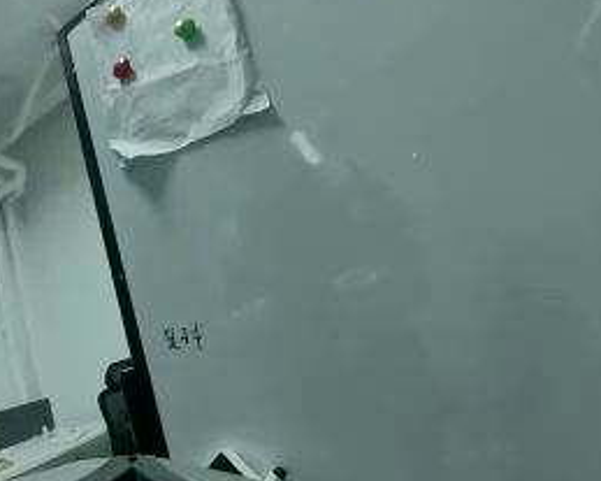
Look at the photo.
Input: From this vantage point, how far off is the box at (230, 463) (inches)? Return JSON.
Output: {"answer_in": 12.8}
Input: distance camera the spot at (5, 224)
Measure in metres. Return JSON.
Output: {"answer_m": 2.117}
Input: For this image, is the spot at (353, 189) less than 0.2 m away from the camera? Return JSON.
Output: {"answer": false}
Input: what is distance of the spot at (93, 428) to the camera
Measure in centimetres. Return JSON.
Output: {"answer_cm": 172.3}
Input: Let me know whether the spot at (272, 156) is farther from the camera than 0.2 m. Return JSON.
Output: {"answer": true}
